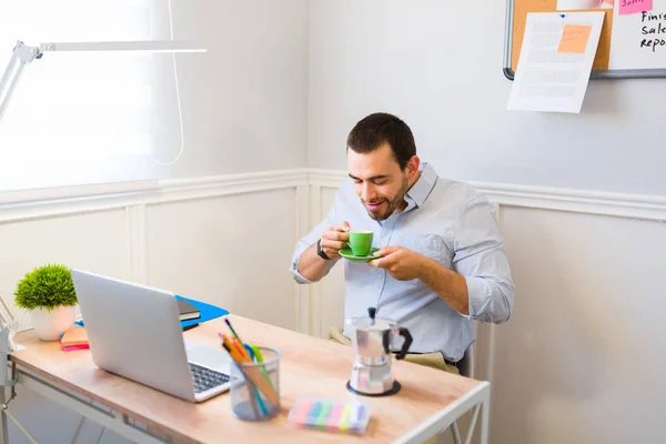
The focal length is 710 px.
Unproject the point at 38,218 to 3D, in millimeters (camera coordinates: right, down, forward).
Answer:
(-828, -11, 1991)

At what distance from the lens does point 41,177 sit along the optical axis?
1.99 meters

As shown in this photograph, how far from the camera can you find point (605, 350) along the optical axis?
85.0 inches

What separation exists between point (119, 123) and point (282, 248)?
0.89m

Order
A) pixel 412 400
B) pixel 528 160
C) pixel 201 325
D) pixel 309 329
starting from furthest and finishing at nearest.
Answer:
1. pixel 309 329
2. pixel 528 160
3. pixel 201 325
4. pixel 412 400

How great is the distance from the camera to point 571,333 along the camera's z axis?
7.30 feet

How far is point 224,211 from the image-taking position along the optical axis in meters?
2.55

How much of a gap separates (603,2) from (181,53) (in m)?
1.30

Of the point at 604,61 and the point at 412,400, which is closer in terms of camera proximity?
the point at 412,400

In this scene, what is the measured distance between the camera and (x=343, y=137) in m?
2.71

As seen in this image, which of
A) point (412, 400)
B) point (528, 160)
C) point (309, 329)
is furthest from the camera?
point (309, 329)

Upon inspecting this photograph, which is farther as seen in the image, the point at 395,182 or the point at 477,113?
the point at 477,113

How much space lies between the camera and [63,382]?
1.53 metres

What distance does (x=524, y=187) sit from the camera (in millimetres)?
2242

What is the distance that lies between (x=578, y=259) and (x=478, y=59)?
0.72m

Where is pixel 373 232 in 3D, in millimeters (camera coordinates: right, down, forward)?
(112, 29, 1963)

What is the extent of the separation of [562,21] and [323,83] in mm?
987

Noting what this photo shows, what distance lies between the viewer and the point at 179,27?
2312 mm

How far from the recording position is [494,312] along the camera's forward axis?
6.05ft

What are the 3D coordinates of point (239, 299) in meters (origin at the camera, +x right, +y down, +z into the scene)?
(-0.35, 0.29, 2.66)

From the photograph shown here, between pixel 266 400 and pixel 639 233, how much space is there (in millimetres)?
1282

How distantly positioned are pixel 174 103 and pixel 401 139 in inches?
32.2
